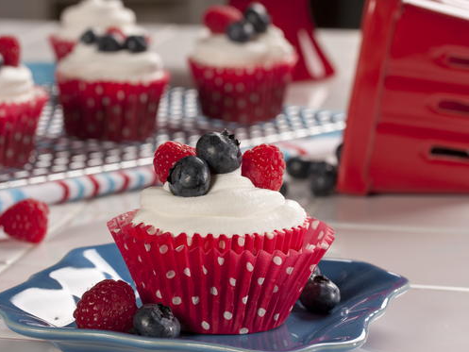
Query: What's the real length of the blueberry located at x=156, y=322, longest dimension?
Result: roughly 16 millimeters
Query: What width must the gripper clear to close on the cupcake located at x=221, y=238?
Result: roughly 67 millimeters
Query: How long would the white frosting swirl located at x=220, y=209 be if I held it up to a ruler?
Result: roughly 58 millimeters
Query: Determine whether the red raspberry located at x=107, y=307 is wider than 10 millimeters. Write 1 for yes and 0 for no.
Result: 1
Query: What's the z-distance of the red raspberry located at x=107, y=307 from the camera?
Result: roughly 512 millimeters
